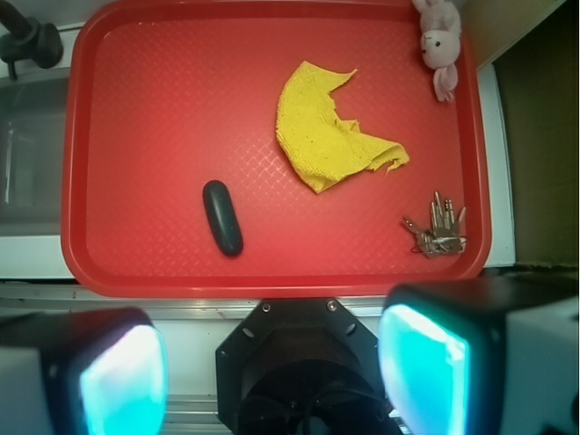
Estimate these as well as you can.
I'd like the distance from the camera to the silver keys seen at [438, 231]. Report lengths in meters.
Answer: 0.281 meters.
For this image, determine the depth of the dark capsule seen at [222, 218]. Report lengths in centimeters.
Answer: 26.7 centimeters.
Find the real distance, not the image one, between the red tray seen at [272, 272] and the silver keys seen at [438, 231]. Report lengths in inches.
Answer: 6.4 inches.
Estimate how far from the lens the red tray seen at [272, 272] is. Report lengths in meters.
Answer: 0.282 meters.
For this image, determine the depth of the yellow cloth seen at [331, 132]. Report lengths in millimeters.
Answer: 269 millimeters.
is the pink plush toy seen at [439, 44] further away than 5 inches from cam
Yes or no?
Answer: Yes.
